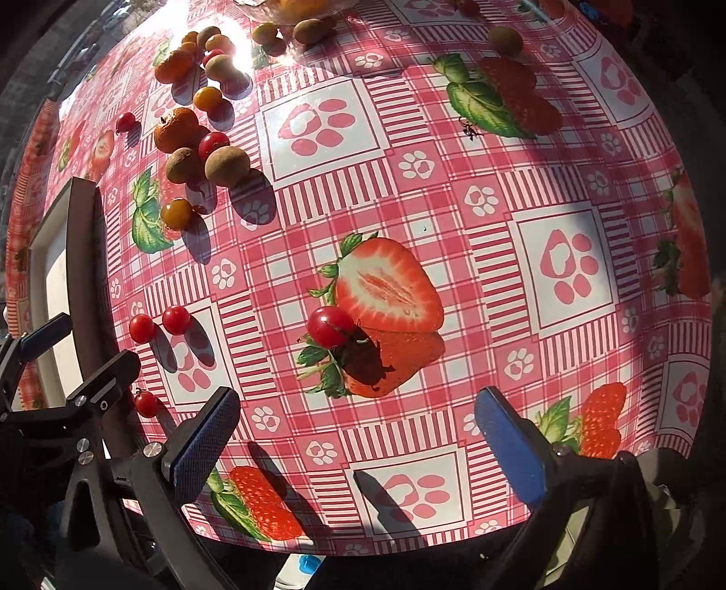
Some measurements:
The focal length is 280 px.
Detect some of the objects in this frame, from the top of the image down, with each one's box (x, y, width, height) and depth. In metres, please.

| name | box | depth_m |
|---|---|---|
| red cherry tomato | [198, 131, 32, 31] | 0.135 |
| brown kiwi fruit | [205, 146, 45, 41] | 0.131 |
| brown kiwi fruit | [165, 147, 37, 37] | 0.140 |
| red cherry tomato | [162, 305, 29, 30] | 0.149 |
| red cherry tomato | [307, 306, 49, 43] | 0.132 |
| red cherry tomato | [134, 391, 24, 27] | 0.161 |

